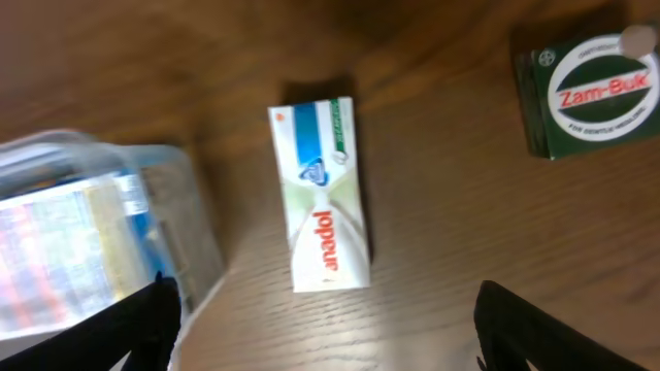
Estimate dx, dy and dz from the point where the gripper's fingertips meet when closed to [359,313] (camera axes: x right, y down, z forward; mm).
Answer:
(24, 61, 152)

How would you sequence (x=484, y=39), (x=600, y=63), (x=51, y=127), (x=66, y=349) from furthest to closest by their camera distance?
(x=51, y=127)
(x=484, y=39)
(x=600, y=63)
(x=66, y=349)

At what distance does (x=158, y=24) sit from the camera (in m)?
0.230

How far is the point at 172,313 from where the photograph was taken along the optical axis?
0.301 feet

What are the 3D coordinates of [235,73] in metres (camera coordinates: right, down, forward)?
(-0.063, -0.076, 0.230)

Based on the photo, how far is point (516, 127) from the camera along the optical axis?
0.214 meters

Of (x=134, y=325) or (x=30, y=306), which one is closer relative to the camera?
(x=134, y=325)

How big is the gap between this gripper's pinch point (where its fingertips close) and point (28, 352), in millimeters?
64

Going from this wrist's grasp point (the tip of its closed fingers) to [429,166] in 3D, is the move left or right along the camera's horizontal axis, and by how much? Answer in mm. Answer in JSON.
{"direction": "right", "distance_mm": 69}

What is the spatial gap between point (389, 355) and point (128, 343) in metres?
0.220

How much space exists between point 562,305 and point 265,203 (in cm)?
21.9

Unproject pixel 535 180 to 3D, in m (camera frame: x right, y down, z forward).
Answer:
(0.137, -0.002, 0.218)

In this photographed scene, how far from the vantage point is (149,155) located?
0.210 metres

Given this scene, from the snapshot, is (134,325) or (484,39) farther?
(484,39)

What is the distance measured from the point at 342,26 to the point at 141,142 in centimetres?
16.6

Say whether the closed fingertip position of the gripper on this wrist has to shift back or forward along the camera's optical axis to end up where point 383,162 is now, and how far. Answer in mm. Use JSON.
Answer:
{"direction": "forward", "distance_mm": 133}

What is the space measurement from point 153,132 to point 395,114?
174mm

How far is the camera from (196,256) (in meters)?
0.226

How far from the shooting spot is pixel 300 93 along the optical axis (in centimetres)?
22.7

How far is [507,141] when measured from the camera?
8.52 inches

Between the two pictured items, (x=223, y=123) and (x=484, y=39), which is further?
(x=223, y=123)

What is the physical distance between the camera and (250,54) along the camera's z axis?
226 mm

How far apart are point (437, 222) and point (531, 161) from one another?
72 mm

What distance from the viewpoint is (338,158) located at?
0.664 feet

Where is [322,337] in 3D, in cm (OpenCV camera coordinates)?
(-0.4, 11.7, 25.3)

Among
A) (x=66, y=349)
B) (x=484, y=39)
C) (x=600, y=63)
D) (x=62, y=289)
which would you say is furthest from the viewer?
(x=62, y=289)

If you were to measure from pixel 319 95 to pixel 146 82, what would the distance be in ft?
0.409
